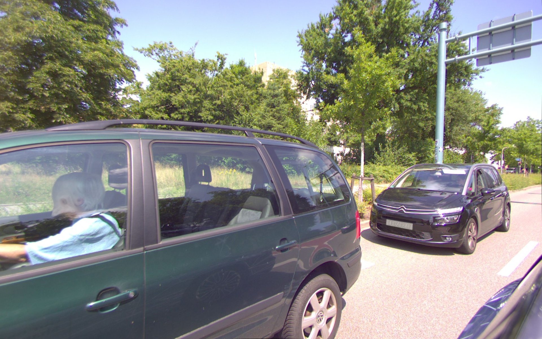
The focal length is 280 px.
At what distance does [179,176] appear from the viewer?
5.35ft

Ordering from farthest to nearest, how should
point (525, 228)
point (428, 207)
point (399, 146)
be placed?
1. point (399, 146)
2. point (525, 228)
3. point (428, 207)

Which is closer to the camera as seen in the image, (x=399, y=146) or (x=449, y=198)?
(x=449, y=198)

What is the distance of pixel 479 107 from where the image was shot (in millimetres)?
35864

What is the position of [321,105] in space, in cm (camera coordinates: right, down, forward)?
(165, -178, 860)

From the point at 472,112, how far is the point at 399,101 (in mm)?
16726

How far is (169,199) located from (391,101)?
2438cm

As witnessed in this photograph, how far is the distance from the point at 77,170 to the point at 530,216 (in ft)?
38.7

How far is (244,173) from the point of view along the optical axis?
2.08 m

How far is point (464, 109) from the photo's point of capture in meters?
31.9

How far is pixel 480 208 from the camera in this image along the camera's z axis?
5.31m

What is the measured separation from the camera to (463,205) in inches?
191

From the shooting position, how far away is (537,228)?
7.02 meters

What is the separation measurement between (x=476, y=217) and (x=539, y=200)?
11867 mm

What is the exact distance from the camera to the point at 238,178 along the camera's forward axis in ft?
7.30

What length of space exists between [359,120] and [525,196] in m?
12.8

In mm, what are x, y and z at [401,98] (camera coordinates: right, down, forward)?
(11172, -5408, 23270)

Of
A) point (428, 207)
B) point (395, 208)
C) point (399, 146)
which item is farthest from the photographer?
point (399, 146)

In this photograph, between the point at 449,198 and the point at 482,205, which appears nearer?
the point at 449,198

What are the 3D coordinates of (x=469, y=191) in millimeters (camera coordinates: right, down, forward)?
(3806, 456, 5266)

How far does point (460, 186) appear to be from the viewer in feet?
20.9

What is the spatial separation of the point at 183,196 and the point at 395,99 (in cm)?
2435

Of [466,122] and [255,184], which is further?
[466,122]
